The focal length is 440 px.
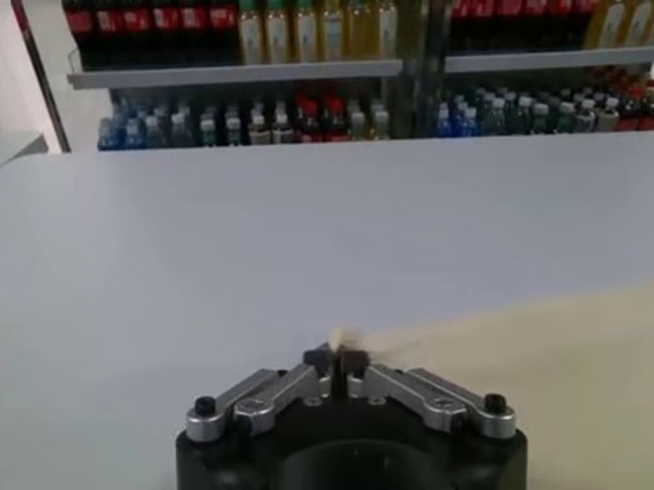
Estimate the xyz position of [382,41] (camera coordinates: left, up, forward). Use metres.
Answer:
(-0.149, 0.542, 1.177)

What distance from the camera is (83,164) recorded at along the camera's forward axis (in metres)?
0.450

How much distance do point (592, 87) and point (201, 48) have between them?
123.8 cm

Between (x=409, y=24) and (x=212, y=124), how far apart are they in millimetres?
590

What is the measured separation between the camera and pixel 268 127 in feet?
4.174

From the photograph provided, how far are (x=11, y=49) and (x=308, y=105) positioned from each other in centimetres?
132.4

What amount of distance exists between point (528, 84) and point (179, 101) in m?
1.131

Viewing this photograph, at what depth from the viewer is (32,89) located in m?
1.766

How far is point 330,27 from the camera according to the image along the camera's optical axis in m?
1.140

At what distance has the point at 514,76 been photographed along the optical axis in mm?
1477

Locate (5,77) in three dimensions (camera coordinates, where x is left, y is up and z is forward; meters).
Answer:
(1.311, 0.681, 1.728)

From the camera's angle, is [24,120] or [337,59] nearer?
[337,59]

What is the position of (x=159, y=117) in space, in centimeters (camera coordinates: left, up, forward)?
(47.3, 35.7, 121.5)

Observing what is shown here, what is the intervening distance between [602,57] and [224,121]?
1.092 metres

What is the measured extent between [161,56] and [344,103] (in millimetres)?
532

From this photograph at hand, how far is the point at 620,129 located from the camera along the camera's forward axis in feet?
4.542

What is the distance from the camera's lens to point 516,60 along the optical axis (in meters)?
1.204

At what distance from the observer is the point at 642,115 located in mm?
1380

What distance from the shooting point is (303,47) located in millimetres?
1157
